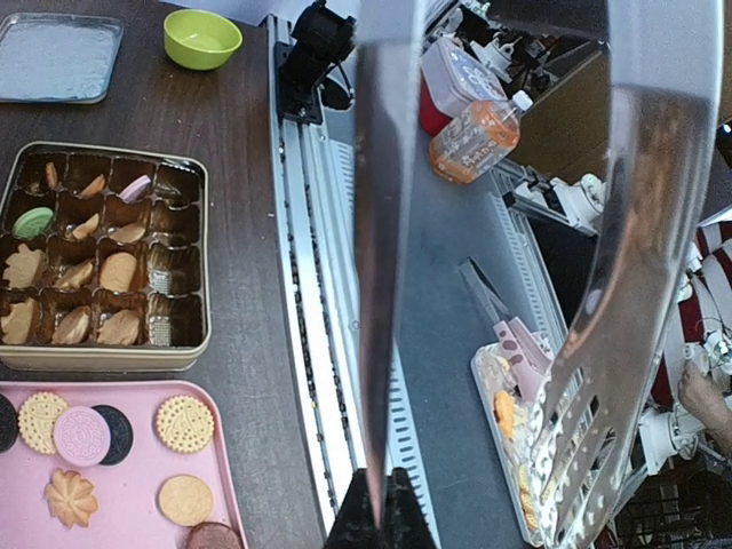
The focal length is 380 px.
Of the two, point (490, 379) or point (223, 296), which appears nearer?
point (223, 296)

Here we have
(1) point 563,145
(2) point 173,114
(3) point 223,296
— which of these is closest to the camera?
(3) point 223,296

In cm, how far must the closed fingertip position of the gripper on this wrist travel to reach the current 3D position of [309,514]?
26.3

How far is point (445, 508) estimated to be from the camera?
0.38 meters

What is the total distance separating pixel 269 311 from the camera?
365 mm

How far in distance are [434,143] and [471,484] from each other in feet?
1.75

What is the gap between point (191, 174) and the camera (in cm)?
31.9

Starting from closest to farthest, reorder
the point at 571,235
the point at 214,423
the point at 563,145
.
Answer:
the point at 214,423 → the point at 571,235 → the point at 563,145

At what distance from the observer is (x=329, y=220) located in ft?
1.50

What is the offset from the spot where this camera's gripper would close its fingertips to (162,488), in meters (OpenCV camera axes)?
(-0.164, 0.101, 0.142)

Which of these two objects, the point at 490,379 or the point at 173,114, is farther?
the point at 490,379

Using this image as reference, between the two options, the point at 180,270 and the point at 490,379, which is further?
the point at 490,379

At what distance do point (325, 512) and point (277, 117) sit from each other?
0.48 meters

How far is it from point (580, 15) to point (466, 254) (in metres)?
0.53

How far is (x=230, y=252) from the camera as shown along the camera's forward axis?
366 mm

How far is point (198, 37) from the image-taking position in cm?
43.4

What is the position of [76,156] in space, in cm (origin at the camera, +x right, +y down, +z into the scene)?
(-25.9, -11.2, 25.0)

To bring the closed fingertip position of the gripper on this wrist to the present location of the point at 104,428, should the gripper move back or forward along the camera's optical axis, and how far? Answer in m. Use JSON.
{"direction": "forward", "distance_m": 0.126}

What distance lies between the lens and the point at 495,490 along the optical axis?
42.8cm

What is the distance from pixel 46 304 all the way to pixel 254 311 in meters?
0.19

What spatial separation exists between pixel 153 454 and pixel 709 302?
1.02 metres

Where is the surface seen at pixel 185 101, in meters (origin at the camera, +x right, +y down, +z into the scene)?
(-0.238, -0.232, 0.404)

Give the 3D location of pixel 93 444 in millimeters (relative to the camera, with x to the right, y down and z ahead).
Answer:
(-203, 113, 209)

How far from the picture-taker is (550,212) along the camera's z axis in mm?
845

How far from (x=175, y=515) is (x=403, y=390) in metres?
0.27

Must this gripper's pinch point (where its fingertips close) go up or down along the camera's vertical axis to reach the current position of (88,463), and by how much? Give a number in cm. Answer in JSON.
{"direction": "down", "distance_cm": 7.3}

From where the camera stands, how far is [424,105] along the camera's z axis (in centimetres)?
66.0
